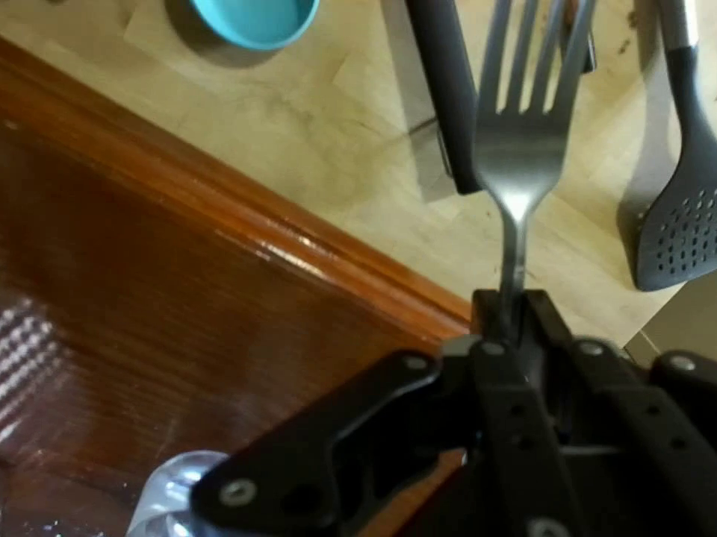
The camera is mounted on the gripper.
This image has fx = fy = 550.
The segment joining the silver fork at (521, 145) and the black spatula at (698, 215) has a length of 30.5 cm.
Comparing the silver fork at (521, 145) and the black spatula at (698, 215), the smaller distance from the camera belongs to the silver fork.
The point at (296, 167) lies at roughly 38.4 cm from the camera.
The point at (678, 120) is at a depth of 37.6 cm.
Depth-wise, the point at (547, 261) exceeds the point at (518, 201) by 27.3 cm.
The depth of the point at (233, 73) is 35.4 cm.
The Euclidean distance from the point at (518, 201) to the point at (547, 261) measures 29.3 cm.
